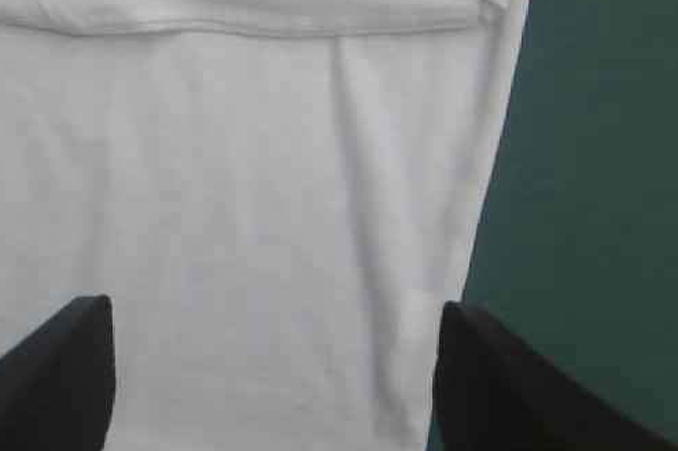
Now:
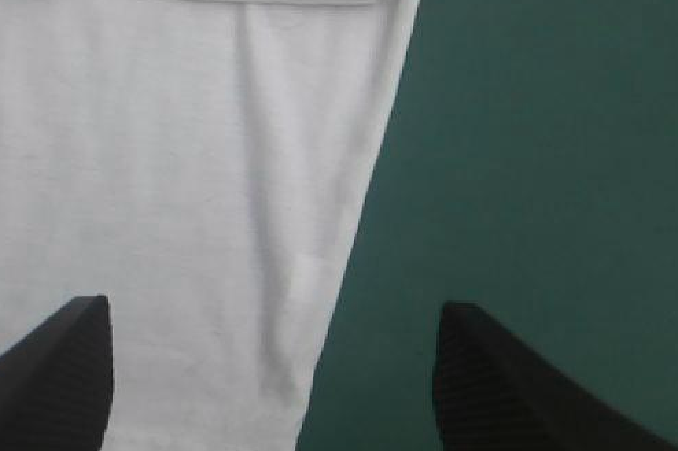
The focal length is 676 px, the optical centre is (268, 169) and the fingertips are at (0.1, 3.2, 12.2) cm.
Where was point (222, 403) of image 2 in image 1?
[336, 443]
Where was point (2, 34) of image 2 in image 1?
[109, 86]
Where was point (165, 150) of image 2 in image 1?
[266, 187]
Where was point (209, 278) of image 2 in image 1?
[316, 315]
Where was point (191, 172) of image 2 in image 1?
[293, 208]
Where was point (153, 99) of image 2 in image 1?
[252, 138]
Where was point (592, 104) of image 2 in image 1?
out of view
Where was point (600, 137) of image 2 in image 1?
out of view
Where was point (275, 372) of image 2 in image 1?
[389, 411]
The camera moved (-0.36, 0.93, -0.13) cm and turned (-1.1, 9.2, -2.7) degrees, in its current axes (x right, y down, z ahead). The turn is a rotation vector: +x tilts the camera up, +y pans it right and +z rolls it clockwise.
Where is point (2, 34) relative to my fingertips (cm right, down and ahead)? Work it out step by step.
Match in image 1: (109, 86)
Lens distortion: small, but the shift is too small to rely on once the turn is undone
Estimated depth ≈ 27.9 cm
Right of the camera = (x - centre x) * depth / focal length = (2 - 268) * 27.9 / 676 = -11.0 cm
Down from the camera = (y - centre y) * depth / focal length = (34 - 169) * 27.9 / 676 = -5.6 cm
Offset = (right, down, depth) - fingertips = (-11.0, -5.6, 27.9) - (0.1, 3.2, 12.2) = (-11.1, -8.8, 15.7) cm
Between the fingers? no
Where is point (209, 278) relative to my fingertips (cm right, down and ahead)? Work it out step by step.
Match in image 1: (316, 315)
Lens distortion: small
Without the rotation = (316, 315) rotated by (1.1, -9.2, 2.7) degrees = (201, 301)
Disparity in y = 301 - 278 = 23 px
Pixels from centre = 301 - 169 = 132 px
Depth = (focal length * move down - pixels from centre * move ahead) / disparity = (676 * 0.93 - 132 * (-0.13)) / 23 = (628.68 - (-17.16)) / 23 = 645.84 / 23 = 28.1 cm
Right of the camera = (x - centre x) * depth / focal length = (209 - 268) * 28.1 / 676 = -2.5 cm
Down from the camera = (y - centre y) * depth / focal length = (278 - 169) * 28.1 / 676 = 4.5 cm
Offset = (right, down, depth) - fingertips = (-2.5, 4.5, 28.1) - (0.1, 3.2, 12.2) = (-2.6, 1.3, 15.9) cm
Between the fingers? no
